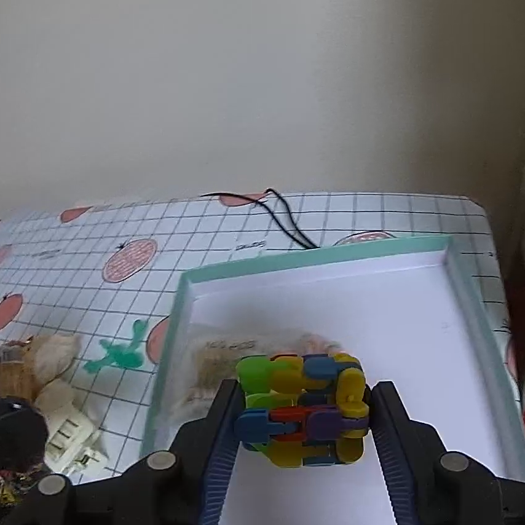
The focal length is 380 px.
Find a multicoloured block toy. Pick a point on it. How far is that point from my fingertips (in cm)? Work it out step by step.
Where the fingertips would meet: pixel (305, 393), depth ≈ 12.9 cm
Multicoloured block toy: pixel (304, 413), depth ≈ 10.4 cm
Forward = object depth - fingertip depth = 10.4 - 12.9 = -2.5 cm
Right of the fingertips ≈ -0.1 cm
Down from the fingertips ≈ -0.1 cm
Straight-line distance = √(forward² + right² + down²) = √((-2.5)² + (-0.1)² + (-0.1)²) = 2.5 cm
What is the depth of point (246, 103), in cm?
42.3
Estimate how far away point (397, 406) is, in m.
0.10
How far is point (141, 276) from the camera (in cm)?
36.7
